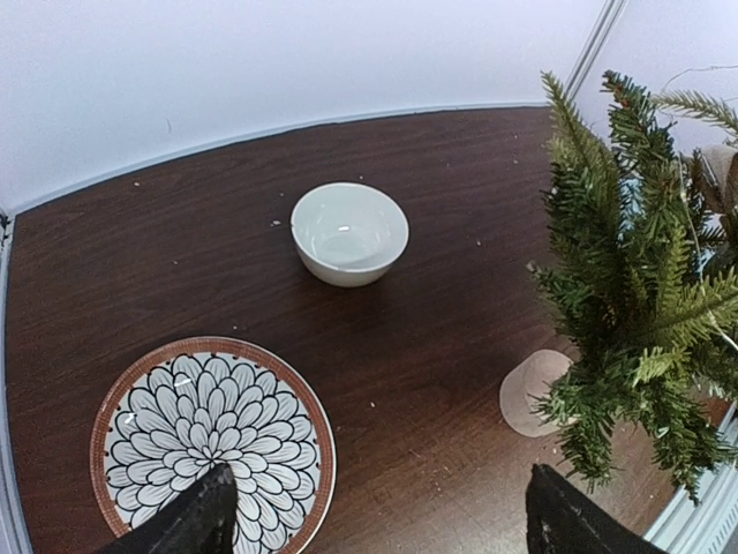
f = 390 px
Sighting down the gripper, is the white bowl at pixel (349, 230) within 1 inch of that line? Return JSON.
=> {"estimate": false}
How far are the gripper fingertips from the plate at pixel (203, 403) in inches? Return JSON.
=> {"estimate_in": 10.6}
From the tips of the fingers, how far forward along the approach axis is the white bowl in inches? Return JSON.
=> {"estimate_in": 13.9}
